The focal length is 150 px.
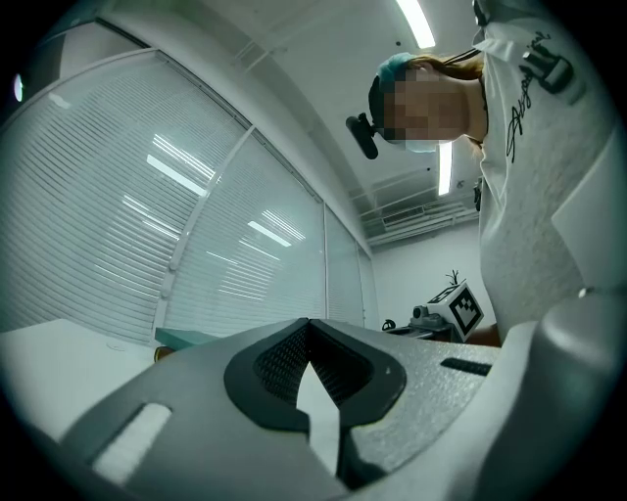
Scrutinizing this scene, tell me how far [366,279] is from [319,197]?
1.724 m

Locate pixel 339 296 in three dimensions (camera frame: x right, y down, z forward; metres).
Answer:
(0.287, 0.499, 1.463)

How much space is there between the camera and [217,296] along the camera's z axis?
54.5 centimetres

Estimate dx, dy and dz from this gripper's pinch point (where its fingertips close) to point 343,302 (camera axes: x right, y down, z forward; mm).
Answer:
(332, 528, 1396)

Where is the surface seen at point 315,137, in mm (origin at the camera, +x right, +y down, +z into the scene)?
(71, -1780, 2034)

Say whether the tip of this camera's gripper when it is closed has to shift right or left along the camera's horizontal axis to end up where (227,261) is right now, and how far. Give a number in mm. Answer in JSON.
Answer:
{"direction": "left", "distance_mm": 394}

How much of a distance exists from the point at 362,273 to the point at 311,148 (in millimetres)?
2159

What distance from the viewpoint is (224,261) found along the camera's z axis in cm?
61.5

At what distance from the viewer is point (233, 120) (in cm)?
82.7

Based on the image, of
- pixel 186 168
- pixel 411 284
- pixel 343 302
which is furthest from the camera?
pixel 411 284

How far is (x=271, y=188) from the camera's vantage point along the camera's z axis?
103.7cm

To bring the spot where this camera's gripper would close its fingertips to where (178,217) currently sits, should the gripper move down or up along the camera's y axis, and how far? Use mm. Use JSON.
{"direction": "up", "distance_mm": 180}

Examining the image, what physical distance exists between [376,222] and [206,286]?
358.6 cm

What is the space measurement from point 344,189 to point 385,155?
1.011 meters

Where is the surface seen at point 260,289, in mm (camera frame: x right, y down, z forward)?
(-269, 213, 735)

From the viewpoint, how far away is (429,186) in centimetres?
249.6

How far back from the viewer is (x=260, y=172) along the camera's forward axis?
96.3 cm

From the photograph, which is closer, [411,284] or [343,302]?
[343,302]

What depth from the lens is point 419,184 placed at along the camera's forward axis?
8.276 feet

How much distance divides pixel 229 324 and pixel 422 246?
3.687 m

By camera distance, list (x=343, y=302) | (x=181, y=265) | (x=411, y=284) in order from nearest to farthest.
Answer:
(x=181, y=265)
(x=343, y=302)
(x=411, y=284)

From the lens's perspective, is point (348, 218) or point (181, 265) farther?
point (348, 218)

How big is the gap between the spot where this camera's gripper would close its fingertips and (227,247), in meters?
0.673

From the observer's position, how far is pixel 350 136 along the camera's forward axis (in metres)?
1.934

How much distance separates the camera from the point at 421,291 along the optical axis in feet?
8.364

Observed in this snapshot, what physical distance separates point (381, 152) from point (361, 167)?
1.490ft

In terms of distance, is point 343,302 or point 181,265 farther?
point 343,302
